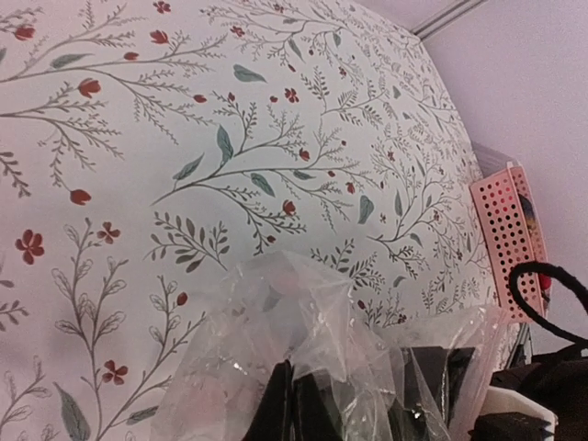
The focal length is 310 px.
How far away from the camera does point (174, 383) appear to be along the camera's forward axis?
149mm

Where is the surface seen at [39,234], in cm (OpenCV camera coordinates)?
(-13.1, 1.0, 12.8)

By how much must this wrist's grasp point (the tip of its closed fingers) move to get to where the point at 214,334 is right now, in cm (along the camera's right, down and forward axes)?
(-4.5, 1.8, 7.8)

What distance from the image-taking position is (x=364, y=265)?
26.7 centimetres

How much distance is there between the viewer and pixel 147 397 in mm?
138

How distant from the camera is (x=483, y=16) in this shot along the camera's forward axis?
1.708 ft

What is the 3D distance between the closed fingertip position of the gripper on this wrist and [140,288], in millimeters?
103

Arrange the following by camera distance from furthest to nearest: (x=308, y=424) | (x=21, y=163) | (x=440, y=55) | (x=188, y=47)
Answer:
(x=440, y=55) → (x=188, y=47) → (x=21, y=163) → (x=308, y=424)

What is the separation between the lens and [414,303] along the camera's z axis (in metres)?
0.299

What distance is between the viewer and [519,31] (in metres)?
0.473

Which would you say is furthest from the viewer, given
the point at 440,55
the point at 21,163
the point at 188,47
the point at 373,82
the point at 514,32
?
the point at 440,55

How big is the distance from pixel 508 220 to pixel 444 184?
150mm

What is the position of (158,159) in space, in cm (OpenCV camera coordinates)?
(-8.2, -3.5, 18.1)

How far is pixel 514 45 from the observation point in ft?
1.611

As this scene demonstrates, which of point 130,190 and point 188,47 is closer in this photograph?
point 130,190

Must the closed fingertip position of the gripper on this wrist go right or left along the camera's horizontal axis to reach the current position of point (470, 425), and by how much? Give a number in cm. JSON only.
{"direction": "right", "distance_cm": 9.7}

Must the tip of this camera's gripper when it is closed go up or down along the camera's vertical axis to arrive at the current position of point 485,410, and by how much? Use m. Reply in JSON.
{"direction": "down", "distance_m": 0.066}

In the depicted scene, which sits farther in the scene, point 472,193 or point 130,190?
point 472,193

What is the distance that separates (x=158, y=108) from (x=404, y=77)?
40.9 cm

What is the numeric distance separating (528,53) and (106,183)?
2.511 feet

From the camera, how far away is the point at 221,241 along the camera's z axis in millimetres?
193

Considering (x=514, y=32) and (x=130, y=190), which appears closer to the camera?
(x=130, y=190)

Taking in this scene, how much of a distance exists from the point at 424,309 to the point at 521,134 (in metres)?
0.507

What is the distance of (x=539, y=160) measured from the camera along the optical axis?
521mm

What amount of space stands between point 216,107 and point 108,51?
92mm

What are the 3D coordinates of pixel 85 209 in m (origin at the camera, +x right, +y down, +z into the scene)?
(-0.112, -0.004, 0.147)

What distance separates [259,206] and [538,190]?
64.9cm
